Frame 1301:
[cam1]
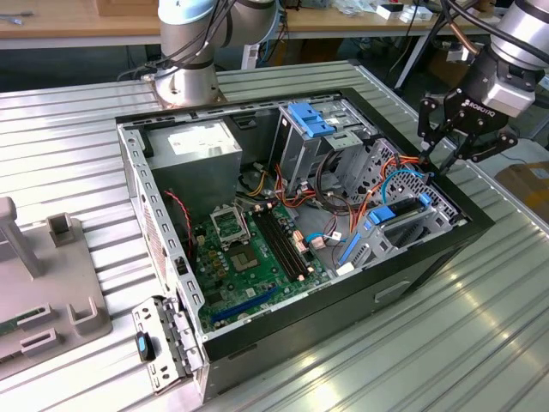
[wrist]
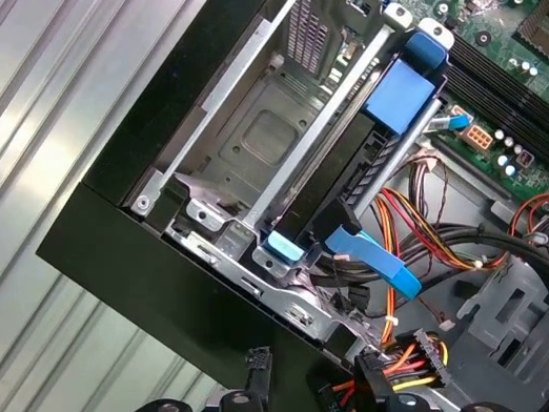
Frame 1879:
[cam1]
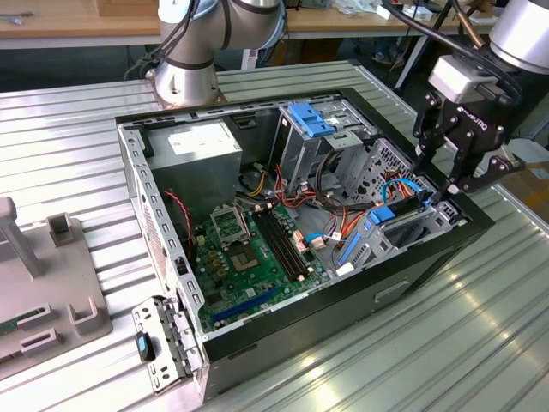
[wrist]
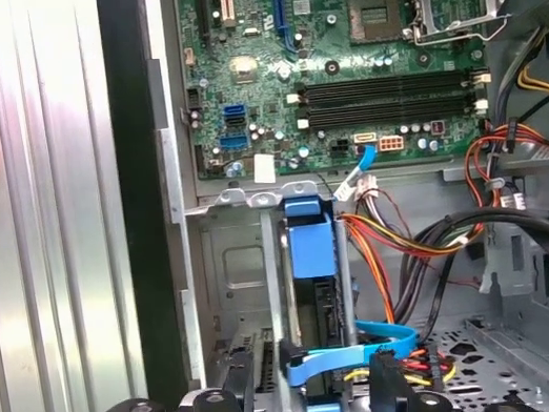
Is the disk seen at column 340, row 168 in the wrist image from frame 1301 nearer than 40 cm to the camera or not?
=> Yes.
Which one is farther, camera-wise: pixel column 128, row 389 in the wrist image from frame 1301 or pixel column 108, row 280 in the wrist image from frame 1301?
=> Pixel column 128, row 389 in the wrist image from frame 1301.
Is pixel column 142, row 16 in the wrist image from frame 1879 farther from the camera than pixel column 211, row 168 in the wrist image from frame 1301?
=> No.
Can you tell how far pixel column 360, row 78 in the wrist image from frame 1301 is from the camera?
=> Roughly 18.4 cm.
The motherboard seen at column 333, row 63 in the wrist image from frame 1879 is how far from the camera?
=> Roughly 34.7 cm.
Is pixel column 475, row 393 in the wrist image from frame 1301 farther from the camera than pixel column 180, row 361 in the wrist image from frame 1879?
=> Yes.
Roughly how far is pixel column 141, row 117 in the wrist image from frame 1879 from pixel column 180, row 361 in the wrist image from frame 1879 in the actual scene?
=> Roughly 11.5 cm.
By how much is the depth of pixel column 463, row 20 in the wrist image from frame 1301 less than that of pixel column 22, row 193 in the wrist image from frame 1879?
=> 5.3 cm.
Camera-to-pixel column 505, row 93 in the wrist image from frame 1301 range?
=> Roughly 31.3 cm.
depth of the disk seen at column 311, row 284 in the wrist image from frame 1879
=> Roughly 21.5 cm.
